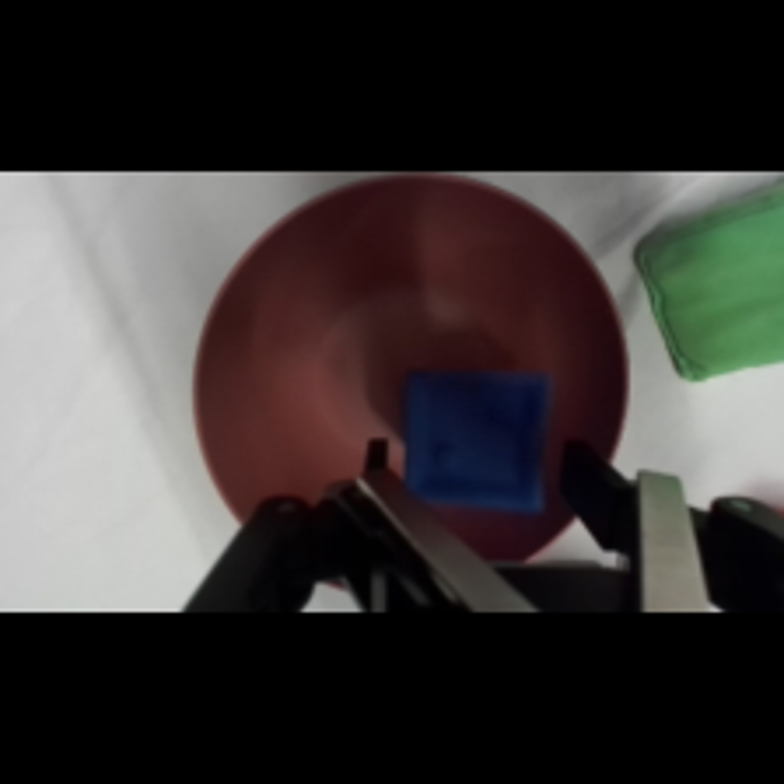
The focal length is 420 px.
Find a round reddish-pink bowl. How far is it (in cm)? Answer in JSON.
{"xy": [299, 376], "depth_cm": 21.3}
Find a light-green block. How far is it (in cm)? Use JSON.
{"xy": [722, 299], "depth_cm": 20.3}
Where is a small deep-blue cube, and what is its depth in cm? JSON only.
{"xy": [477, 439], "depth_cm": 18.1}
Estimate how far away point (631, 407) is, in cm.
23.7
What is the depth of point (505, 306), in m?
0.21
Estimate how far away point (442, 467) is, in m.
0.18
